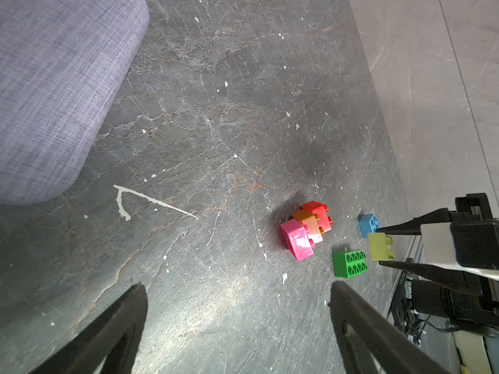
Lateral offset, tool tip to the blue brick at x=369, y=221? [inches]
Right: 9.3 inches
Should the jaws be shifted right to match up with the long green brick at x=350, y=266? Reply YES or NO.
YES
Need depth of the blue brick at x=369, y=221 from the camera. [inches]
14.9 inches
